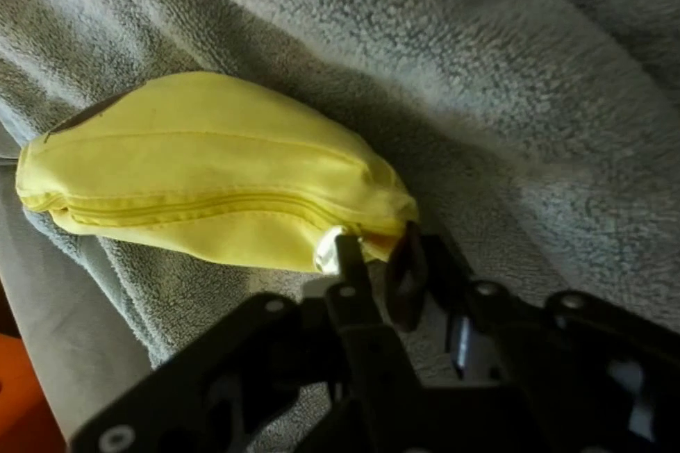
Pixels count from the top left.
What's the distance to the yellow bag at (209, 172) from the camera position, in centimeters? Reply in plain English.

The distance between the lens and the yellow bag at (209, 172) is 19.1 cm.

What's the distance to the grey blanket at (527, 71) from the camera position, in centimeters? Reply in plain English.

The distance between the lens and the grey blanket at (527, 71) is 14.5 cm.

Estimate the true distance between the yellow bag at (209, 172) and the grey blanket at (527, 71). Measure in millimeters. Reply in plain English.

The yellow bag at (209, 172) and the grey blanket at (527, 71) sit about 111 mm from each other.

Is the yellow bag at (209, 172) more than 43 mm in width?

yes

